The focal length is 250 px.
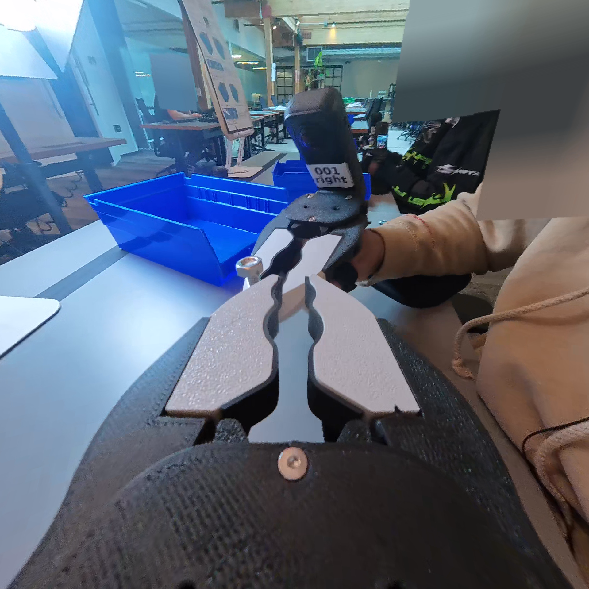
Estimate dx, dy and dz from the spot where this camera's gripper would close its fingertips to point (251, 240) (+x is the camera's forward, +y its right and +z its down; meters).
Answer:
(0.256, -0.069, -0.078)

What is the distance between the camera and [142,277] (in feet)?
1.352

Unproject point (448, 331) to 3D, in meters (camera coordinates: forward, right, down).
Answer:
(0.315, 0.196, 0.047)

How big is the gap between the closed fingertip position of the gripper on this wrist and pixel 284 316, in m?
0.041

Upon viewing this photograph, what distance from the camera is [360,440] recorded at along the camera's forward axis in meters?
0.057

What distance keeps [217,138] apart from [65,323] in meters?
4.091

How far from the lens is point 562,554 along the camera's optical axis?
161mm

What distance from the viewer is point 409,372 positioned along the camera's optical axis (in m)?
0.074

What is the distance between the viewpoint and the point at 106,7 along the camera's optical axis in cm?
399.1

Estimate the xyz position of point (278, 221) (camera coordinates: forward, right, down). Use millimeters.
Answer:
(241, -16, -71)

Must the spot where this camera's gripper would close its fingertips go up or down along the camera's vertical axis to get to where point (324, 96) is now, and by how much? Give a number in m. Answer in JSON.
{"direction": "up", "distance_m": 0.129}

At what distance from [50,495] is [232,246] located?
0.401 metres

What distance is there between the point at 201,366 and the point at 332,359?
40 millimetres

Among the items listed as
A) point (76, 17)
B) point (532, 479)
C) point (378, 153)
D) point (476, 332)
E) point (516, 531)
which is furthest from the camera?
point (378, 153)

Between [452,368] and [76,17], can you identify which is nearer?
[452,368]

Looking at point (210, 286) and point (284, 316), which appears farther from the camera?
point (210, 286)

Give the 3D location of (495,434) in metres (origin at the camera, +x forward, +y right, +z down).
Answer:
(0.219, 0.178, 0.124)

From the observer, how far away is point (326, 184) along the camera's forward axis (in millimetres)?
241

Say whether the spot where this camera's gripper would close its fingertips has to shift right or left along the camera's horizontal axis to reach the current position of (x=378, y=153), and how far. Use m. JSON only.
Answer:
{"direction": "right", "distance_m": 0.301}

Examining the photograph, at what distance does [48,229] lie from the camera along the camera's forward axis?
198.7cm

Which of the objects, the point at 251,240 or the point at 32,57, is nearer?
the point at 251,240

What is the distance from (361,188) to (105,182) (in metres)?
4.671

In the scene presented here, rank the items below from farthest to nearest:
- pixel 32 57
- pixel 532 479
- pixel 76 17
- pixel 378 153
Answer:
pixel 378 153 → pixel 32 57 → pixel 76 17 → pixel 532 479

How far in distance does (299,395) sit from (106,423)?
0.206 m

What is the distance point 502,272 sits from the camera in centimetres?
78.0

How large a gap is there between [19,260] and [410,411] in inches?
26.32

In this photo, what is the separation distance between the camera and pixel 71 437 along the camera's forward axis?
21.6 cm
